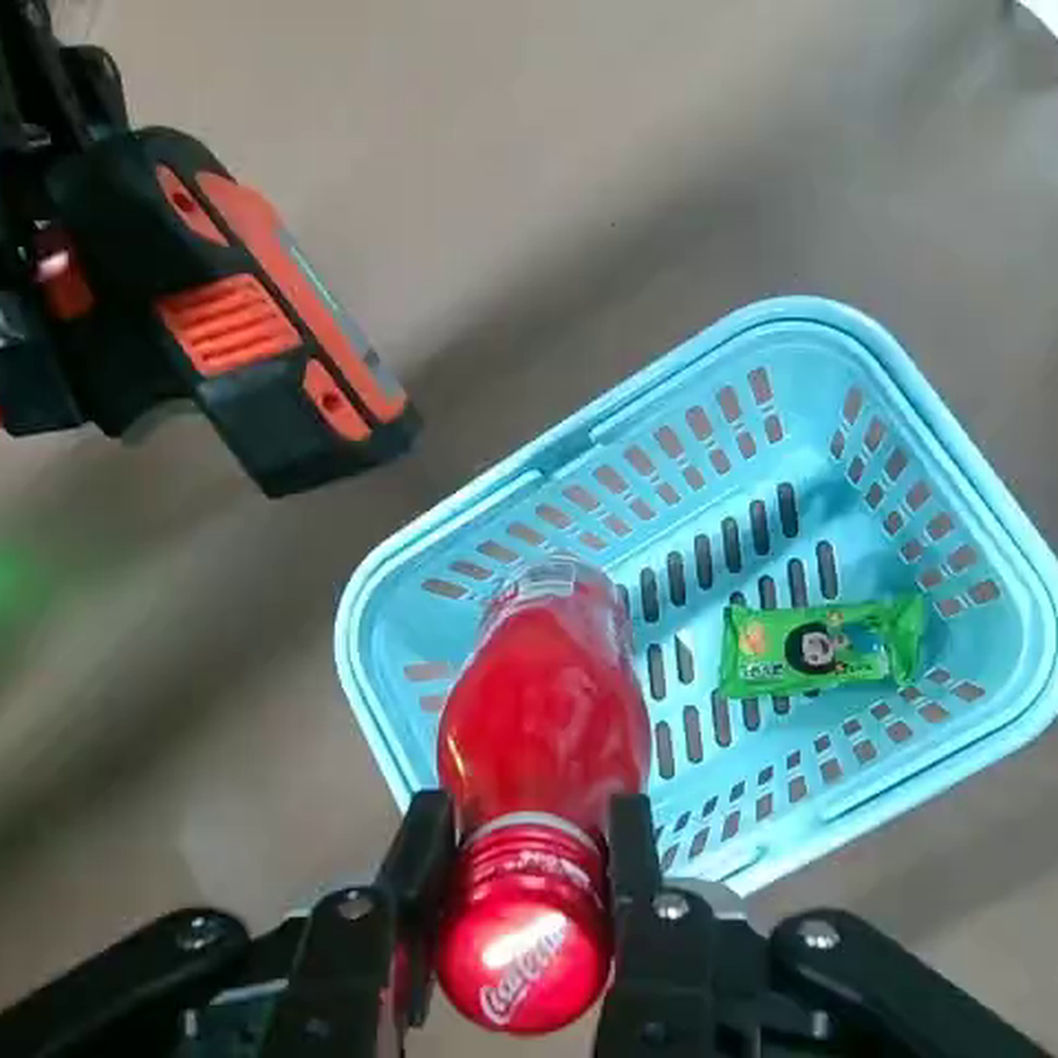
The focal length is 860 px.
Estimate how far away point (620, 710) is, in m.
0.183
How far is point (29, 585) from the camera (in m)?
0.739
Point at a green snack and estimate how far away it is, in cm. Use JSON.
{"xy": [779, 651], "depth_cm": 52.8}
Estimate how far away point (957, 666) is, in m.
0.471
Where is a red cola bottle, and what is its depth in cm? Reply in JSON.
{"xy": [543, 737], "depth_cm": 16.5}
